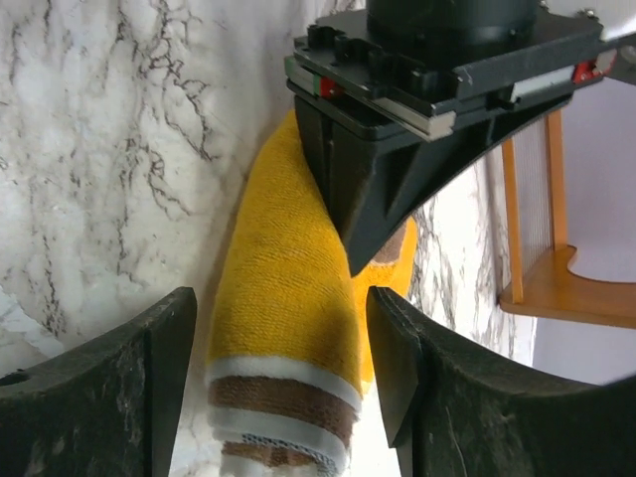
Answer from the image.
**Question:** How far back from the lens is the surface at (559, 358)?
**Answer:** Depth: 543 millimeters.

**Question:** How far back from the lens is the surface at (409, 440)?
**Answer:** Depth: 96 millimeters.

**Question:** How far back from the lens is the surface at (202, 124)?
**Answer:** Depth: 169 millimeters.

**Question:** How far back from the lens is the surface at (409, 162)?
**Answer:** Depth: 156 millimeters.

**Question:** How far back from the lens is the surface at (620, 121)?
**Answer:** Depth: 497 millimeters.

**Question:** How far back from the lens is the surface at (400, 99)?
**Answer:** Depth: 124 millimeters.

